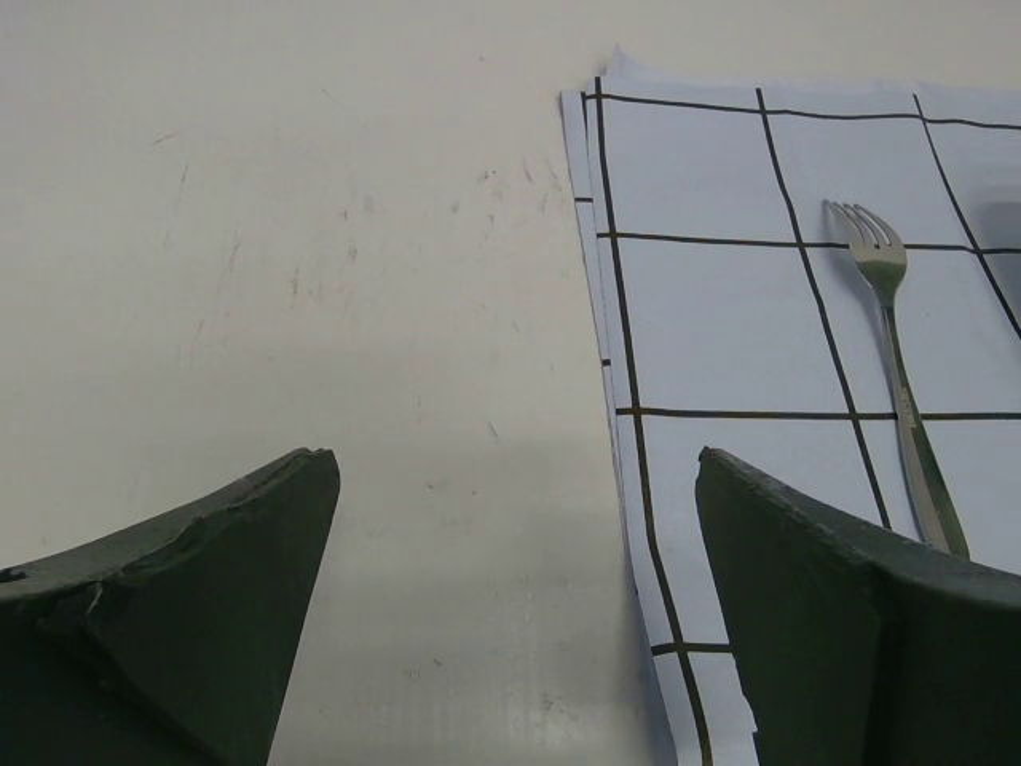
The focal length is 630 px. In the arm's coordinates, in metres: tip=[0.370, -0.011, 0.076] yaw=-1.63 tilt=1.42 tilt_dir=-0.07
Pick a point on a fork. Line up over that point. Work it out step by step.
Fork: pixel (878, 248)
Going straight down, the gripper lands at: (497, 539)
Offset right in the picture ≈ 0.154 m
Offset up in the picture ≈ 0.122 m
Picture right, in the arm's axes = (cos(yaw), sin(yaw)) = (cos(-1.63), sin(-1.63)) = (-0.059, -0.998)
Picture up, in the arm's axes = (-sin(yaw), cos(yaw)) = (0.998, -0.059)
Move = offset right · picture right + offset up · picture up = 0.154 · (-0.059, -0.998) + 0.122 · (0.998, -0.059) = (0.113, -0.161) m
Target = tip + move = (0.370, -0.011) + (0.113, -0.161) = (0.483, -0.172) m
Length of the move = √(0.113² + (-0.161)²) = 0.197 m
Lined up before moving (within 0.02 m)? 0.197 ≥ 0.02, so no
